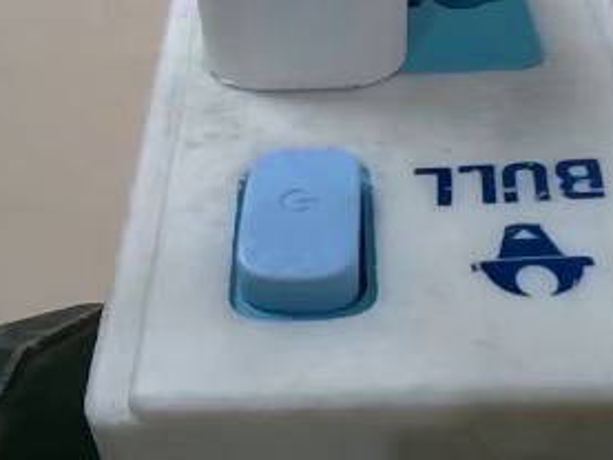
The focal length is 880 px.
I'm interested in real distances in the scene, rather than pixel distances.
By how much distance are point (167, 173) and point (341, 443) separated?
3.5 cm

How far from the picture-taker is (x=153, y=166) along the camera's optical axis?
92mm

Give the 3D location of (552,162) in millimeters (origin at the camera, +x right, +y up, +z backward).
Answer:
(24, 7, -87)

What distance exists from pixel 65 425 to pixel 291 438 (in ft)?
0.077

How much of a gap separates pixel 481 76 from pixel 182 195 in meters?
0.036

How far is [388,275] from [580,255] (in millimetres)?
17

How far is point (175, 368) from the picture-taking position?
7.2 cm

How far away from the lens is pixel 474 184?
0.280 feet

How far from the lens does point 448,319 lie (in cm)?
7.4

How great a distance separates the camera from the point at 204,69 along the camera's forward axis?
0.336ft

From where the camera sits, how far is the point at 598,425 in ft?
0.229

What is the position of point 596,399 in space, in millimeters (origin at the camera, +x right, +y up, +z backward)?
(23, -13, -69)

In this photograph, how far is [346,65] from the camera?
9.5 cm

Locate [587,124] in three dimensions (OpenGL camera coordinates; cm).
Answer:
(2.9, 1.1, -9.0)

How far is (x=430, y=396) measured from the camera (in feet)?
0.228

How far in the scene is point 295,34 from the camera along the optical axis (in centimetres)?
9.3

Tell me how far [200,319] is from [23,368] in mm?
16
